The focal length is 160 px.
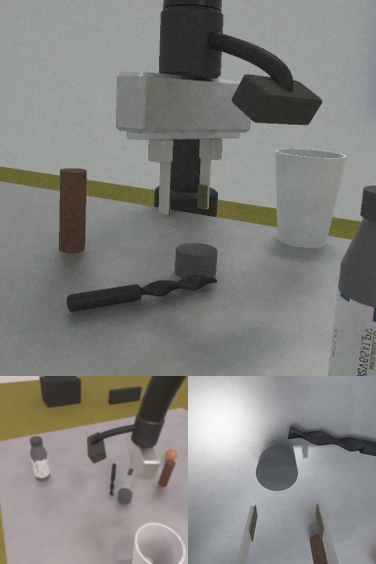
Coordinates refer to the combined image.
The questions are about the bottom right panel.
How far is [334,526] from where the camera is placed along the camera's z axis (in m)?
0.210

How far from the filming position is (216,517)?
20.0cm

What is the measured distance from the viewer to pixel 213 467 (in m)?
0.167

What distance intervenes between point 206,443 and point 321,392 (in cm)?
11.2

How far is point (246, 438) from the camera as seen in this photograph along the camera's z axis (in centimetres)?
15.2

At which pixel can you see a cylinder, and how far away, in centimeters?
(277,468), 14.1 centimeters

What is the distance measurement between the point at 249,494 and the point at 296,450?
2.91 inches

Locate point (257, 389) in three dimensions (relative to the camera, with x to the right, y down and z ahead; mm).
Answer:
(-20, -66, 132)

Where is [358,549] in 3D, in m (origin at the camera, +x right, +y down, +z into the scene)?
(0.113, 0.116, 0.233)

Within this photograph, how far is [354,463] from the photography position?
16.5 cm

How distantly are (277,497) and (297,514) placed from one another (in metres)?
0.037

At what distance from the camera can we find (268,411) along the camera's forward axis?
14.1cm

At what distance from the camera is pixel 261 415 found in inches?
5.59

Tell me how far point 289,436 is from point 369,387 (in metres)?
0.077

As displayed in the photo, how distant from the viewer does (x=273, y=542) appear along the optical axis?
224 mm
